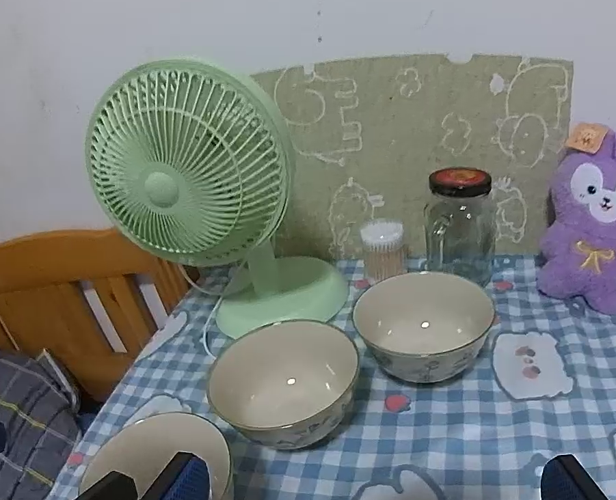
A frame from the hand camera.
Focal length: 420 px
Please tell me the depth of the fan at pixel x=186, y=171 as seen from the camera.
roughly 0.349 metres

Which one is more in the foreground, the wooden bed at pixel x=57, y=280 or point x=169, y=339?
point x=169, y=339

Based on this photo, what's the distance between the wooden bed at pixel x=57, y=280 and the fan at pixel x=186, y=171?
roughly 0.596 metres

